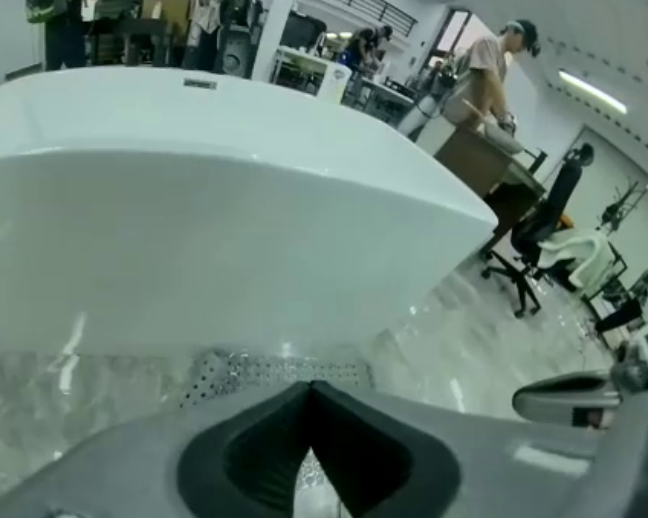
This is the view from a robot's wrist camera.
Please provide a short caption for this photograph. Gripper facing a glossy white fixture indoors
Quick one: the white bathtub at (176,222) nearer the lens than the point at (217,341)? Yes.
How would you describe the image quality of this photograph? The image is somewhat soft, with wide-angle distortion and a greenish tint.
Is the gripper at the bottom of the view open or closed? Closed, with the fingertips together
